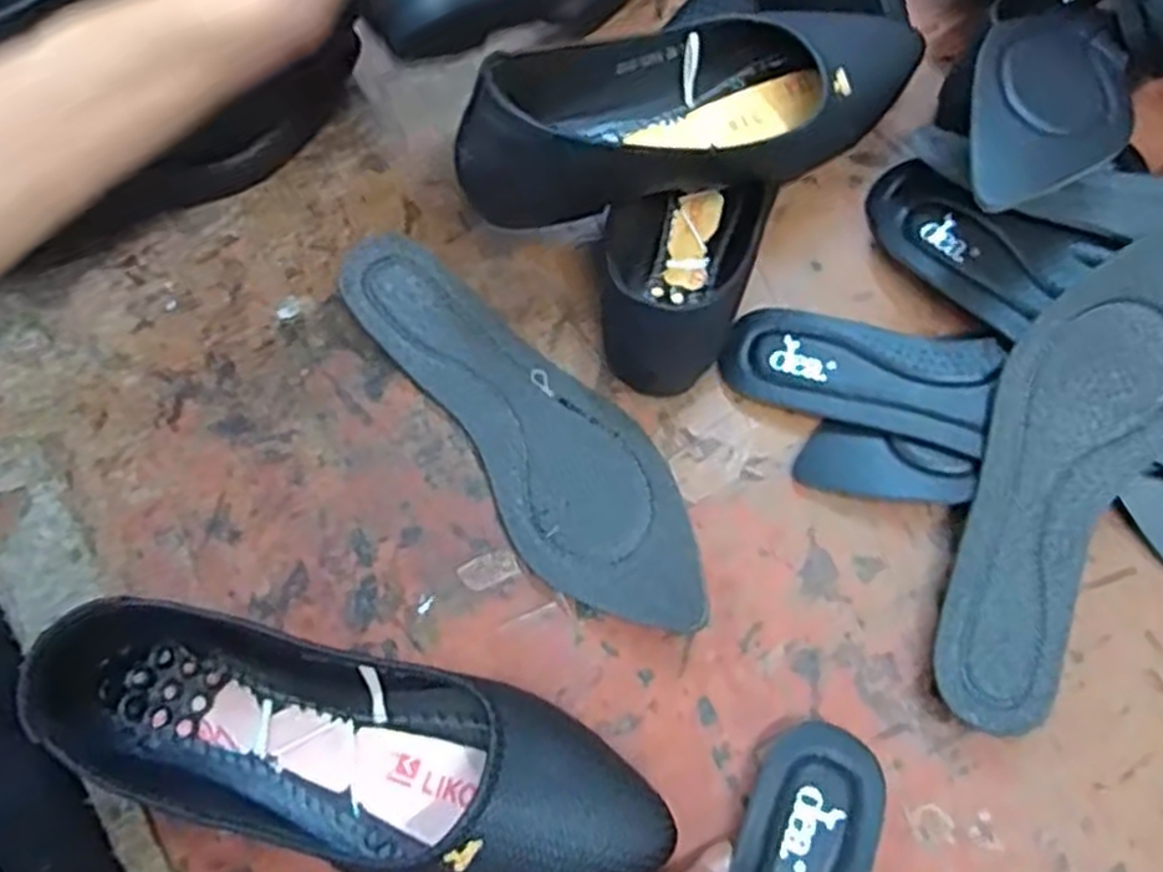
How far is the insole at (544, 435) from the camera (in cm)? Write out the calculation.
Opposite edges: (400, 235), (674, 632)
Real span ≈ 22.7 cm
Span in pixels = √((674 − 400)² + (632 − 235)²) = 482 px
Focal length ≈ 910 px
Depth = focal length × real span / span in pixels = 910 × 22.7 / 482 = 42.9 cm
